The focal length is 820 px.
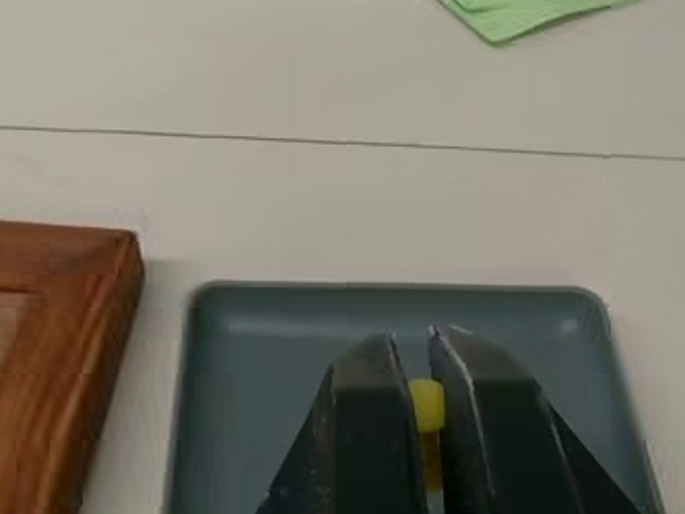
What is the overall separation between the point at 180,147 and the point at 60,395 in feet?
0.304

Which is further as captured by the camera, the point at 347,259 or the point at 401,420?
the point at 347,259

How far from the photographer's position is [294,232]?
0.212 meters

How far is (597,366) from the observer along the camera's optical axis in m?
0.181

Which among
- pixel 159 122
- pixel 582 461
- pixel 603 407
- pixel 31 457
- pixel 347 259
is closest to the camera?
pixel 582 461

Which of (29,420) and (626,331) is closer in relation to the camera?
(29,420)

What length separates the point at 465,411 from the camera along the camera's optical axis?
0.075m

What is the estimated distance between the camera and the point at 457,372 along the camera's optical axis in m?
0.081

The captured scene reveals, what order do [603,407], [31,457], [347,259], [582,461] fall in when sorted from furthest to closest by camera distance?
[347,259], [603,407], [31,457], [582,461]

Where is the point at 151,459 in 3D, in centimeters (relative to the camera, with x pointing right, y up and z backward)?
(-3.9, -4.1, -16.3)

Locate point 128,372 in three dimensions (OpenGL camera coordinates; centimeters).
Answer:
(-4.7, -2.6, -17.8)

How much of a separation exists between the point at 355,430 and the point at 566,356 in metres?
0.121

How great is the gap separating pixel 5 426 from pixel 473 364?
10.8 cm

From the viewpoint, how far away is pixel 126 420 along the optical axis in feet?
0.557

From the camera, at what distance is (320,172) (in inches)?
8.97

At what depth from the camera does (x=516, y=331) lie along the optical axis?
0.187m

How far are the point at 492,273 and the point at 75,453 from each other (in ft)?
0.359

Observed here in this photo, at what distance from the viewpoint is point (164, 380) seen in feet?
0.576

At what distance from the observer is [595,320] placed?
188 mm

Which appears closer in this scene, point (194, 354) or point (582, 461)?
point (582, 461)

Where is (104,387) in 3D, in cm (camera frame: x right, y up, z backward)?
(-5.0, -2.7, -16.9)

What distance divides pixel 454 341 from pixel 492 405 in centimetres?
1.5

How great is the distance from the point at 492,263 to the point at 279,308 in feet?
0.196
